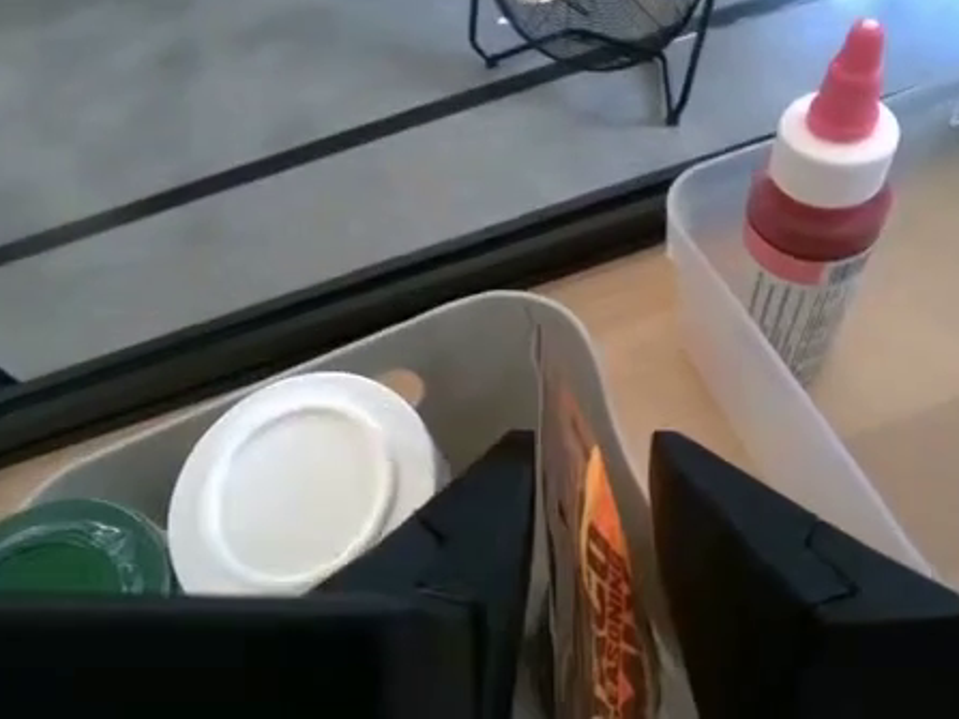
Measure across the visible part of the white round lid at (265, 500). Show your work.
Physical size ≈ 4.4 cm
Edge pixels: (173, 566), (407, 402)
Size in the image = √((407 − 173)² + (566 − 402)²) = 286 px
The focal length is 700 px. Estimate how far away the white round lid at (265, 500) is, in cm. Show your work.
Depth = focal length × physical size / size in the image = 700 × 4.4 / 286 = 10.8 cm
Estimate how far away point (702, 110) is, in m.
1.578
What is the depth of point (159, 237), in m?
1.558
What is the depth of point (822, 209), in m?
0.167
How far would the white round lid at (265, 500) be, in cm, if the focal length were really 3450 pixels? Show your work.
Depth = focal length × physical size / size in the image = 3450 × 4.4 / 286 = 53.1 cm
